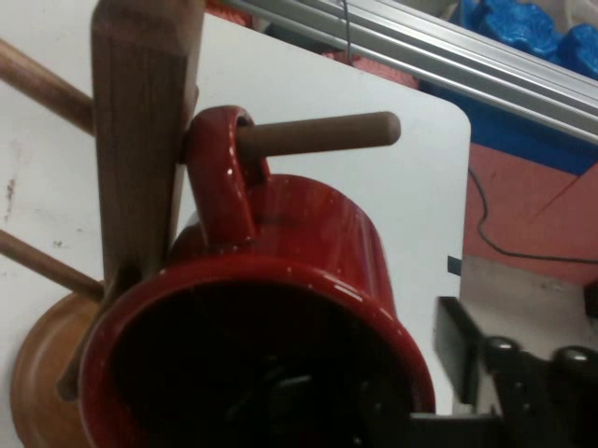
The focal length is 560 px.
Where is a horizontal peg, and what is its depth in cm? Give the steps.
Location: (318, 133)
Edge pixels: (237, 147), (400, 129)
Size in the image = sqrt((400 - 237)^2 + (147 - 129)^2) = 164 px
True size: about 4.6 cm
Distance from the camera = focal length * true size / size in the image = 560 * 4.6 / 164 = 15.7 cm
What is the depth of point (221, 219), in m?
0.15
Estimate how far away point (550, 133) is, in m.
0.92
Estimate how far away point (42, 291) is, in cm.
40.8
